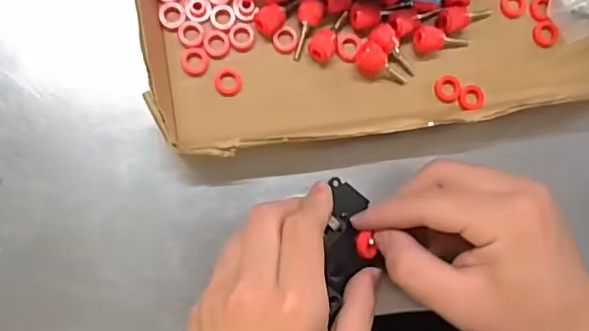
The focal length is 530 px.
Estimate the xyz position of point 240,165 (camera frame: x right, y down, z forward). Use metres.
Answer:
(-0.034, 0.000, 0.324)

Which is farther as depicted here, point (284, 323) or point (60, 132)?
point (60, 132)

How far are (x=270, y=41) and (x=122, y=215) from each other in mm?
136

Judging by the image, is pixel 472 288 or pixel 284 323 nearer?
pixel 284 323

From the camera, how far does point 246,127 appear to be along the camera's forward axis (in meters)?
0.31

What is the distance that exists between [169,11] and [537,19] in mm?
230

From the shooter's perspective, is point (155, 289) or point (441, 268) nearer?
point (441, 268)

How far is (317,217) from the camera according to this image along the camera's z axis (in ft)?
0.87

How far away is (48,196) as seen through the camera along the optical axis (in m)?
0.31

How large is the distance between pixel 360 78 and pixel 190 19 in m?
0.11

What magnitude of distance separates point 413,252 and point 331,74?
121mm

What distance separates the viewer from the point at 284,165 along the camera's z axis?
331 millimetres

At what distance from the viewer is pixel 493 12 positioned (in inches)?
13.16

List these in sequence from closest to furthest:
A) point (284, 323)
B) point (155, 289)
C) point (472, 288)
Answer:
point (284, 323) → point (472, 288) → point (155, 289)

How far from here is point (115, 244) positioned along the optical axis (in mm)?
309

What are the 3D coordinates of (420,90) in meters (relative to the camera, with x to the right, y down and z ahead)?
(0.079, -0.047, 0.329)

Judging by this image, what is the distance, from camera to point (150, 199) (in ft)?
1.02

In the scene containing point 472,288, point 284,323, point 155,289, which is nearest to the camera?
point 284,323

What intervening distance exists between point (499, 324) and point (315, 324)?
88 mm

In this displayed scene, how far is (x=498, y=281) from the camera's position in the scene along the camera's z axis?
247 millimetres

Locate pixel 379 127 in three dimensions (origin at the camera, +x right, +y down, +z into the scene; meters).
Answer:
(0.048, -0.021, 0.298)

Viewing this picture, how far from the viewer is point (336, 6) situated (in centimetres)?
31.3

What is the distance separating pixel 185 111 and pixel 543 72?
0.23 metres
